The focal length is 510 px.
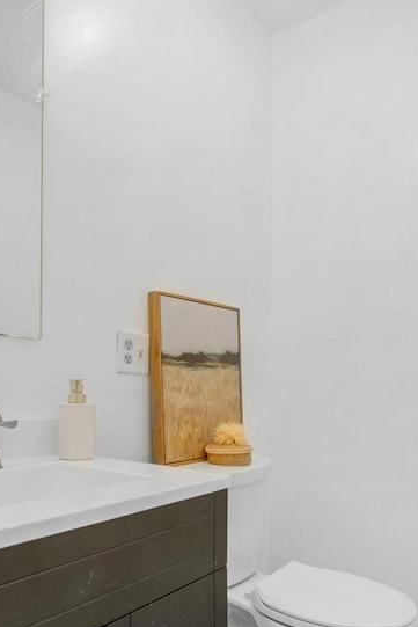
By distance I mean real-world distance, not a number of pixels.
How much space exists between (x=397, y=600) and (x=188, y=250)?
121 centimetres

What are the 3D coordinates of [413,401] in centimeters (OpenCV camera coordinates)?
(72, 32, 177)

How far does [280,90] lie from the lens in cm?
229

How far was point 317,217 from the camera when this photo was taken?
2100mm

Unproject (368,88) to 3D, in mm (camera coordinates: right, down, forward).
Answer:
(586, -800, 2047)

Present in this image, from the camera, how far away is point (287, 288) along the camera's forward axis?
6.98ft

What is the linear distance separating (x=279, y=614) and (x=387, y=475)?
756 millimetres

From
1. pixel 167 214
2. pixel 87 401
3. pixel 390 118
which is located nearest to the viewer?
pixel 87 401

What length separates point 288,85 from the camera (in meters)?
2.27

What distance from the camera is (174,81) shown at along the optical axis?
179 cm

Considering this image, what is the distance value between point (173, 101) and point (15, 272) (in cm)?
87

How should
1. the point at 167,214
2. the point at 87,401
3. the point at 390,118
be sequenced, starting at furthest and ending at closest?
the point at 390,118 → the point at 167,214 → the point at 87,401

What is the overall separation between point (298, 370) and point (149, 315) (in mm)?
758

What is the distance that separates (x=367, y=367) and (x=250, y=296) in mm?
521

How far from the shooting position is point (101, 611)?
0.67 m

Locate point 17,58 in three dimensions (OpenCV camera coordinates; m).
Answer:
(-0.44, -0.57, 1.30)

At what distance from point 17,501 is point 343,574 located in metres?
0.97

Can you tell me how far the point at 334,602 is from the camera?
4.05 feet

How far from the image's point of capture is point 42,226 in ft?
4.22

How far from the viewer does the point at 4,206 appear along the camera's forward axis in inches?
47.8

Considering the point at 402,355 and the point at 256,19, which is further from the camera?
the point at 256,19

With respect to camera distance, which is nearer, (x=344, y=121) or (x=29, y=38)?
(x=29, y=38)
